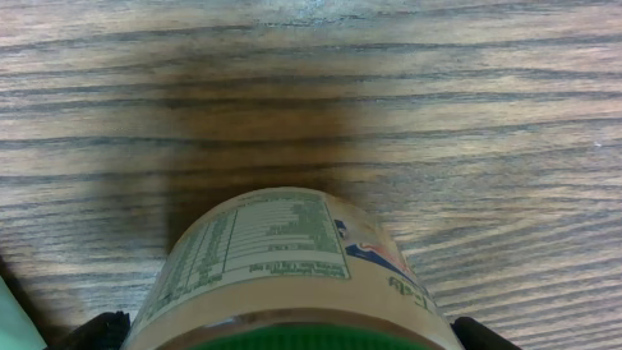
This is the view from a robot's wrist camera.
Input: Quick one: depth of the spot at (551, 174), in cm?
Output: 11.6
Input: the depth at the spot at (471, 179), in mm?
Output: 114
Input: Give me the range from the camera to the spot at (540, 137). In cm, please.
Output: 11.3
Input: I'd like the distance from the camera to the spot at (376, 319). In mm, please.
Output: 61
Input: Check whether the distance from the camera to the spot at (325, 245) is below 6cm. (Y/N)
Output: N
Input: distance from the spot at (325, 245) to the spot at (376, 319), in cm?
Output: 2.0
